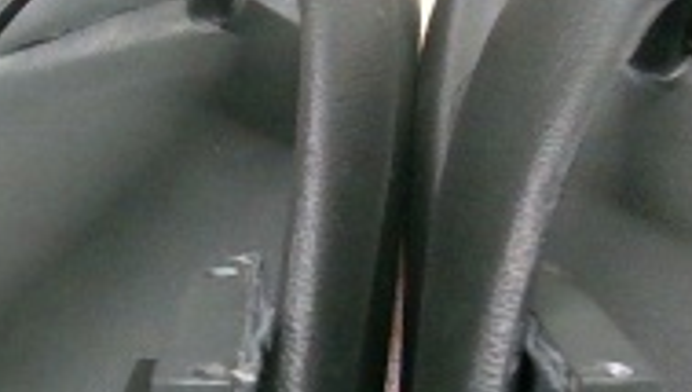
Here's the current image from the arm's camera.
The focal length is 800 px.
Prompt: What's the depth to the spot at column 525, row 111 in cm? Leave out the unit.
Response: 9.7

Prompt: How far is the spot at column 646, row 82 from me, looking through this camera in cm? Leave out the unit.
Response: 17.1

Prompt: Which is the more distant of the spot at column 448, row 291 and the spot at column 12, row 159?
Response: spot at column 12, row 159

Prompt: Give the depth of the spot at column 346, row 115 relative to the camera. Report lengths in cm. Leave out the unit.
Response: 10.6

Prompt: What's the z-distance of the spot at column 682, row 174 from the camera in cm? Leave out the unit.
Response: 15.5

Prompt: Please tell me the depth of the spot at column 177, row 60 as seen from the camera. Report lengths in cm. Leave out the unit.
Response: 18.7

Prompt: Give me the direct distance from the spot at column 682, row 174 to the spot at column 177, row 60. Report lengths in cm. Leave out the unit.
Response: 11.1

